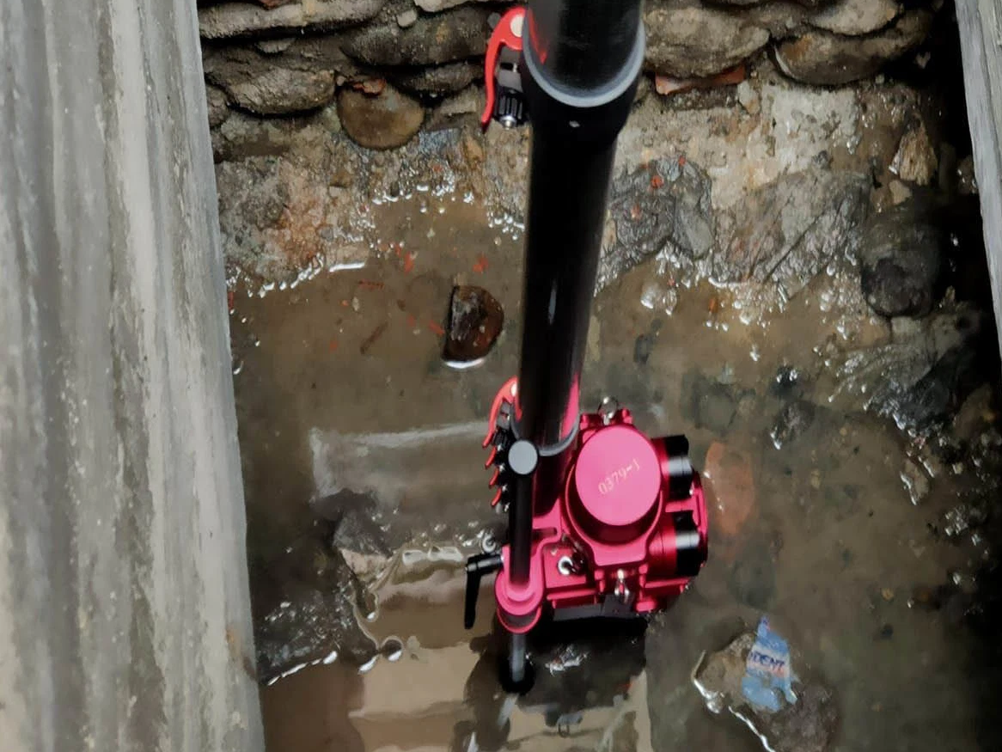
Could you estimate how far the red quick-release lever at pixel x=494, y=54 is from the camera in inches?
31.6 inches
Could you tell me how far apart the red anodized housing at pixel x=610, y=528 and the red quick-release lever at pixel x=494, y=54 really are in inches?
14.5 inches
What's the length of the vector from the rock in water at pixel x=900, y=264 to the spot at pixel x=88, y=393 in inches?
28.2 inches
is the red anodized housing at pixel x=610, y=528 behind the rock in water at pixel x=900, y=264 depth-wise
nope
how far away is the spot at pixel x=88, y=393 from the camera in this shot
I need it in inches.
33.7 inches
Which is more close to camera, the spot at pixel x=796, y=285 or the spot at pixel x=580, y=57?
the spot at pixel x=580, y=57
i need the depth for the spot at pixel x=812, y=252
I need it in inches.
52.3 inches
